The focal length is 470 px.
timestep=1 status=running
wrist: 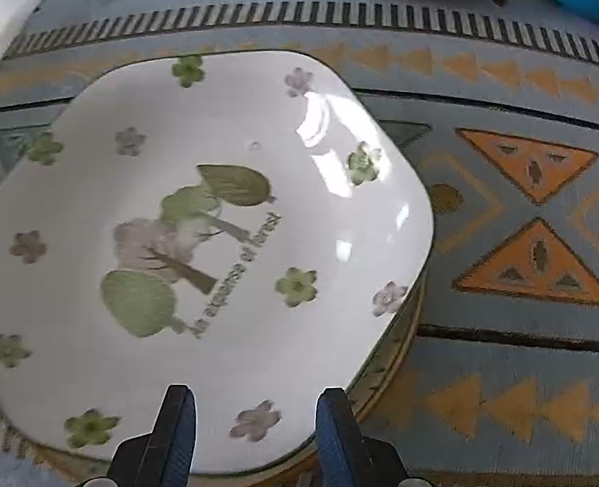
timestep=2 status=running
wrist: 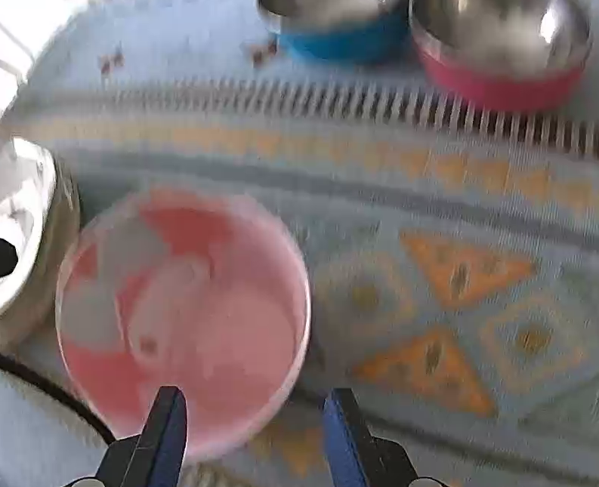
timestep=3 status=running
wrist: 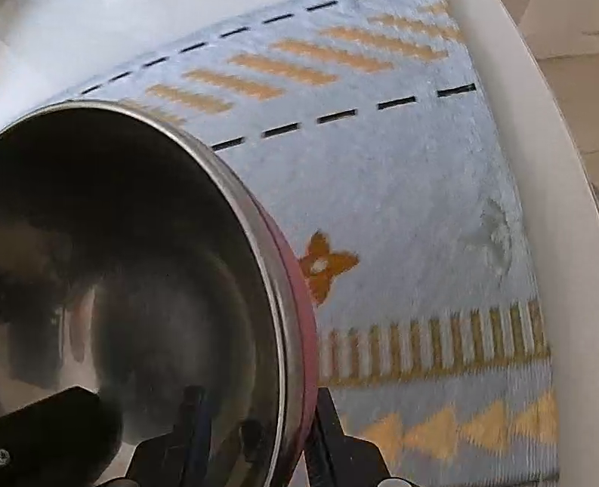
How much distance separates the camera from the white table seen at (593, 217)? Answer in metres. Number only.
0.218
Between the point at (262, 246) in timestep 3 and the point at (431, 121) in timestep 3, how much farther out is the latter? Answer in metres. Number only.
0.186
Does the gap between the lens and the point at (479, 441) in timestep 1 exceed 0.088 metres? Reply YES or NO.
YES
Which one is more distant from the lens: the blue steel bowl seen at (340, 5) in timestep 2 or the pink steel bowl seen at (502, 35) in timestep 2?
blue steel bowl
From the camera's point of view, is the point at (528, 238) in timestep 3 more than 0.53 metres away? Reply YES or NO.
NO
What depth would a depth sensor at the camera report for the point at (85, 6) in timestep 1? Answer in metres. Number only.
0.321
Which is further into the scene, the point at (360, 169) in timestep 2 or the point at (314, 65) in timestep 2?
point at (314, 65) in timestep 2
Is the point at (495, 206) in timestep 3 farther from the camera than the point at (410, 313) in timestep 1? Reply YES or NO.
YES
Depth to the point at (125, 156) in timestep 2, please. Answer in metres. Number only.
0.387
